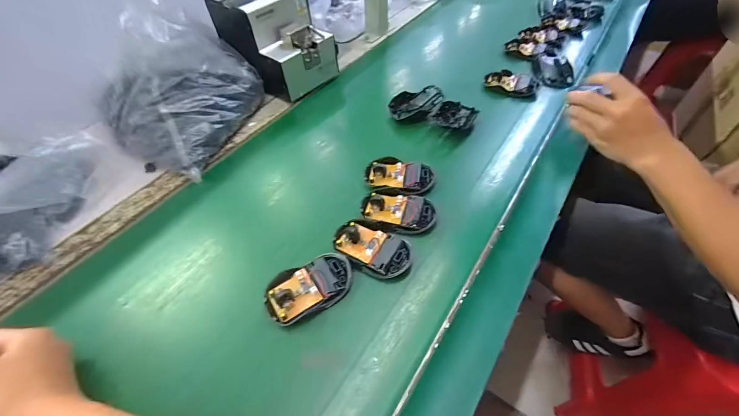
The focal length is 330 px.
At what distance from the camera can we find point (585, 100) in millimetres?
463

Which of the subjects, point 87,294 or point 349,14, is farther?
point 349,14

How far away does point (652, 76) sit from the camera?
74.68 inches

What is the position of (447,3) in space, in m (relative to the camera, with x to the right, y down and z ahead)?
(0.210, -0.548, 0.891)

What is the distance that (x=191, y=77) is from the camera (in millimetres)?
499

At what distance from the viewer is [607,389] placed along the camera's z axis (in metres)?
0.808

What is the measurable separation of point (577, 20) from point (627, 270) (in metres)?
0.546

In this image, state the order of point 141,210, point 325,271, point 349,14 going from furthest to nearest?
point 349,14
point 141,210
point 325,271

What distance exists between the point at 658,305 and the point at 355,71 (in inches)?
27.78

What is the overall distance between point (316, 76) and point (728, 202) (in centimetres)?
59.8

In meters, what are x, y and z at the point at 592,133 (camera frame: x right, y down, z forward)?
(0.316, -0.106, 0.471)

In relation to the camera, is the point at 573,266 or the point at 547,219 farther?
the point at 573,266

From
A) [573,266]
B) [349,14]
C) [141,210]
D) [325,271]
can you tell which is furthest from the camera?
[349,14]

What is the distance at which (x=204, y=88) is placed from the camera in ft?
1.688

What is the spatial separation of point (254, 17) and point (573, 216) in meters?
0.686

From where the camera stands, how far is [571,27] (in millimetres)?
723

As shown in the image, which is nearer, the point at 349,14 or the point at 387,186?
the point at 387,186

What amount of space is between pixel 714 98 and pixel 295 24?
1.085m

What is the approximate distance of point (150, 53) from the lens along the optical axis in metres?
0.465

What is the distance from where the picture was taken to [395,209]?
0.422 m

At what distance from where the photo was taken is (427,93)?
564 millimetres

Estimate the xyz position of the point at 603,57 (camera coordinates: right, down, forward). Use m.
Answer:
(0.460, -0.297, 0.654)

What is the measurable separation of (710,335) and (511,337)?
56.1 cm
